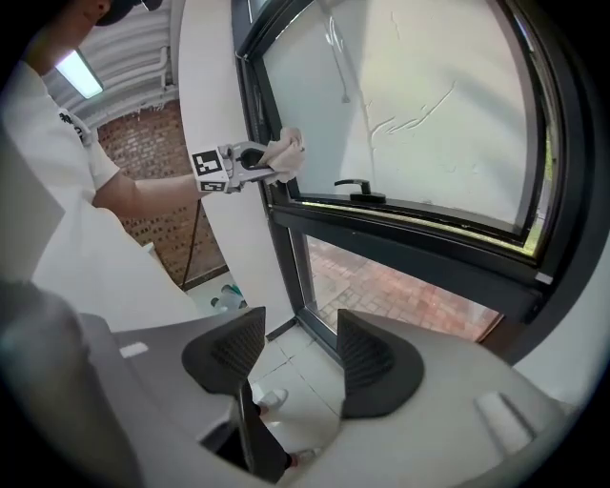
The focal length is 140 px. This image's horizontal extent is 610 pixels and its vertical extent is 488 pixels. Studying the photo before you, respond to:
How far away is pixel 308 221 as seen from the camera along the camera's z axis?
1.522 feet

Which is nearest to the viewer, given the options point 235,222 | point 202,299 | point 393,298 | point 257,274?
point 235,222

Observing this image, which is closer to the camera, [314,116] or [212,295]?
[314,116]

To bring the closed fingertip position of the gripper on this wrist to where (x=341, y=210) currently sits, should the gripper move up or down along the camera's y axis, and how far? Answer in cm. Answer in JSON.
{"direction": "up", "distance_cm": 13.3}

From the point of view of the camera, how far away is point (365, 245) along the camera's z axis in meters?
0.322

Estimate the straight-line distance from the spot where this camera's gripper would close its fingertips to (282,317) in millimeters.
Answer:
983

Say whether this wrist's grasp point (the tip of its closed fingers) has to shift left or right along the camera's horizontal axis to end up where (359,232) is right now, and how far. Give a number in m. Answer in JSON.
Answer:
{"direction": "right", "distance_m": 0.139}

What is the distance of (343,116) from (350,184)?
0.203 metres

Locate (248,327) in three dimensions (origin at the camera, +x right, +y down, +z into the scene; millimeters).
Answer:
(-32, 51, 75)

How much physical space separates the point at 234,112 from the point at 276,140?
21.9cm

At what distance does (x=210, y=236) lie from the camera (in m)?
1.572

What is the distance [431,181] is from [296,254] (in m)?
0.676

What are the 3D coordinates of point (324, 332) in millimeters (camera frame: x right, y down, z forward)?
(136, 575, 820)

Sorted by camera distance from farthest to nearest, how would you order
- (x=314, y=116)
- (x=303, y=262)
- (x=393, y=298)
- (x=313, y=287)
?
(x=393, y=298)
(x=313, y=287)
(x=303, y=262)
(x=314, y=116)

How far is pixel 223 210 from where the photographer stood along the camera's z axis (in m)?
0.569

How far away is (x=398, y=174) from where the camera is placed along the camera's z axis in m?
0.303

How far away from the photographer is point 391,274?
4.503 feet

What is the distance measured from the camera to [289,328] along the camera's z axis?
3.269 ft

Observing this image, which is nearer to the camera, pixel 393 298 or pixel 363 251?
pixel 363 251

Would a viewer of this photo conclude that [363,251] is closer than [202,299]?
Yes

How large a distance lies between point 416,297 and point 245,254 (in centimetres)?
144.5

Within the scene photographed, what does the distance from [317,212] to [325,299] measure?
1114mm

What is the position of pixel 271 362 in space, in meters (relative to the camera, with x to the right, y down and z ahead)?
(-0.213, 0.816, 0.790)

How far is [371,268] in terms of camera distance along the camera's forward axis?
1531 millimetres

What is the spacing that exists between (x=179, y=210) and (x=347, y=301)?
198.5cm

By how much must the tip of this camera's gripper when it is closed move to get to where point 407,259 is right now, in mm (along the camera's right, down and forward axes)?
(214, -16, 143)

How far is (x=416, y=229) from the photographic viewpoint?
0.220 meters
